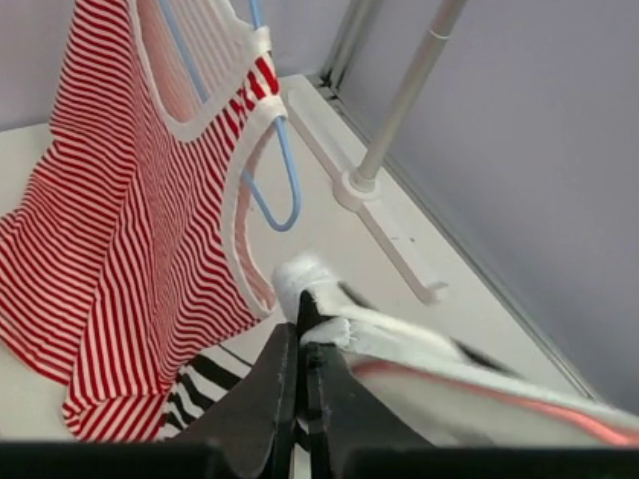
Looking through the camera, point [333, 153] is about 818 millimeters away.
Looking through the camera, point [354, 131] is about 927 millimeters away.
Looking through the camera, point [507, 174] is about 804 millimeters away.
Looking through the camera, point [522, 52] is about 735 millimeters away.
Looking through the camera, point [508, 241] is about 834 millimeters away.
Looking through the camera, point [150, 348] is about 540 millimeters away.
